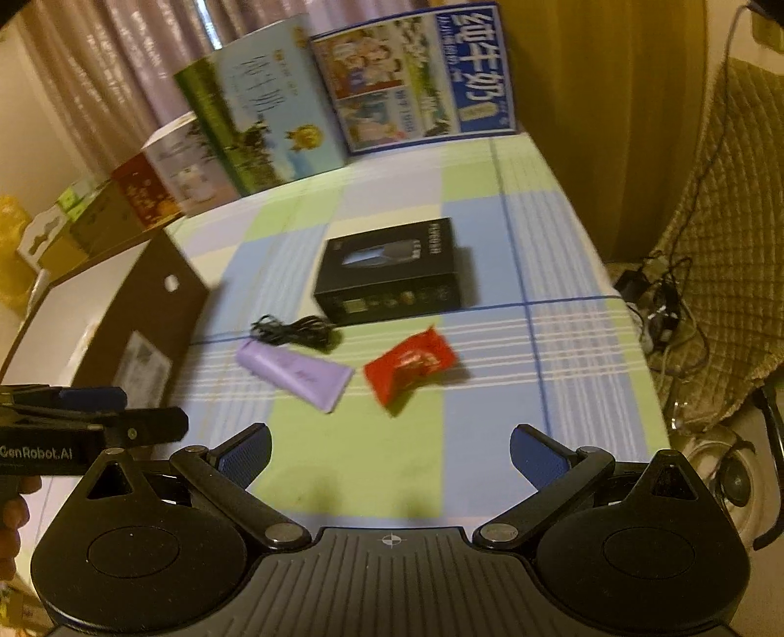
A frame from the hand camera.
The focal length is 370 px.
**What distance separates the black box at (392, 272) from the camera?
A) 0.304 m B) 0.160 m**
A)

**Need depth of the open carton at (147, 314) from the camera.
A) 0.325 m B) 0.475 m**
A)

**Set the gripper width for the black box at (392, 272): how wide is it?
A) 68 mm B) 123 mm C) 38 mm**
B)

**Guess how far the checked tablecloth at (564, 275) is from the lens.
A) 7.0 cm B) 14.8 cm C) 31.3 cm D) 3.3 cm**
C)

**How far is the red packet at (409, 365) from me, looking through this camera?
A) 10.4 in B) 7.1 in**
A)

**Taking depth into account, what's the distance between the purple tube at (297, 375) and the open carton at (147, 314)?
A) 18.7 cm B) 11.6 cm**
A)

